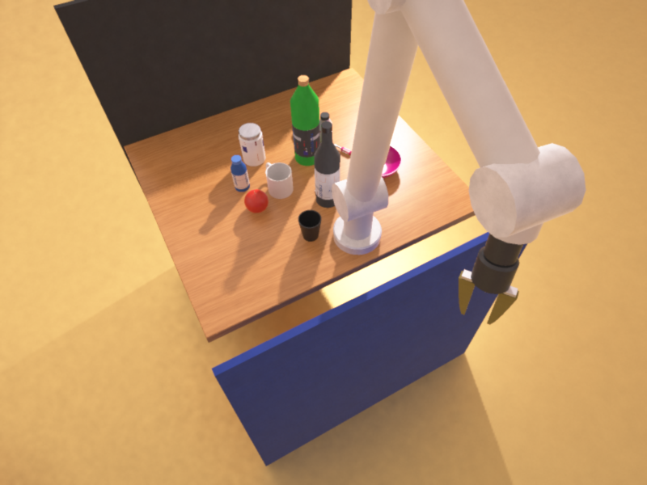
Quick sanity check: the bottle at (305, 122) more than 3 metres out from the camera? True or false? false
Please determine how far apart the jar at (251, 144) and the mug at (279, 174) are. Reply in plain English. approx 0.13 metres
closer one? the spot at (391, 473) / the spot at (253, 155)
Reply in plain English. Should be the spot at (253, 155).
How far into the scene is the mug at (279, 174), counting from the camera? Reply in plain English. Close to 1.54 metres.
Q: distance between the bottle at (305, 122) and the spot at (298, 145)? Reply in plain English. Estimated: 0.10 metres.
Tell me the distance from the viewpoint to the jar at (251, 144). Reply in plain English. About 1.52 metres.
I'd like the distance from the camera to the spot at (365, 158). Reply in plain English. That's 1.07 metres.
